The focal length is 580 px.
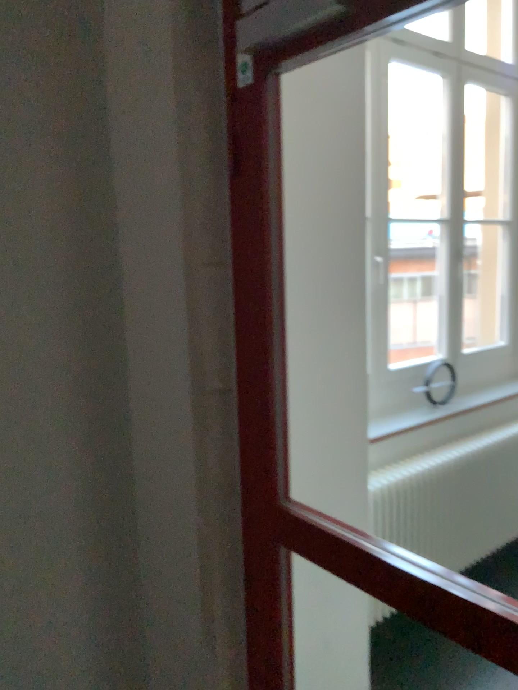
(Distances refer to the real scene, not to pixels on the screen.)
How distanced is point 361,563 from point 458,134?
8.40ft

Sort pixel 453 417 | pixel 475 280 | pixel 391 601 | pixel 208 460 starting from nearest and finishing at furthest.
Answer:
pixel 391 601 → pixel 208 460 → pixel 453 417 → pixel 475 280

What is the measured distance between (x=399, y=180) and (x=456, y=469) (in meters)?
2.30

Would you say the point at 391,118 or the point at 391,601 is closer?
the point at 391,601

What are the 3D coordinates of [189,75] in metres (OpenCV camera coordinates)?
(-0.15, -0.58, 1.29)

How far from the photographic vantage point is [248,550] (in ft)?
4.66

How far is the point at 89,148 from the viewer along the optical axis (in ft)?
5.39

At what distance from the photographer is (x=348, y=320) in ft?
5.99

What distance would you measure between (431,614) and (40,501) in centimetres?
110

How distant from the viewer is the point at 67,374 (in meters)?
1.65

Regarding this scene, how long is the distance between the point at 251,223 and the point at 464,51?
2.37 metres

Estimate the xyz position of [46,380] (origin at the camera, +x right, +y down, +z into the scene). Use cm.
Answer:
(-59, 12, 161)

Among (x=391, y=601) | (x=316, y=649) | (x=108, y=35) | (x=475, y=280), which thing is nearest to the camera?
(x=391, y=601)

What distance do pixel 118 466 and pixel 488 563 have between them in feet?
6.79

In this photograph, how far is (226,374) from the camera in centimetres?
141

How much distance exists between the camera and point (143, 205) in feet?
5.25

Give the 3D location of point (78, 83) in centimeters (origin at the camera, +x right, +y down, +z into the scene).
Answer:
(-50, -70, 161)

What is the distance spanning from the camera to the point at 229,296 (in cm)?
139

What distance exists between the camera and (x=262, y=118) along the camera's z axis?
1.24 metres

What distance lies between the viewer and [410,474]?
249 cm

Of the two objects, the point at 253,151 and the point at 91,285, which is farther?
the point at 91,285

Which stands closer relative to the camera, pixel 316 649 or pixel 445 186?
pixel 316 649

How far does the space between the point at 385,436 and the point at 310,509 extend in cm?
139
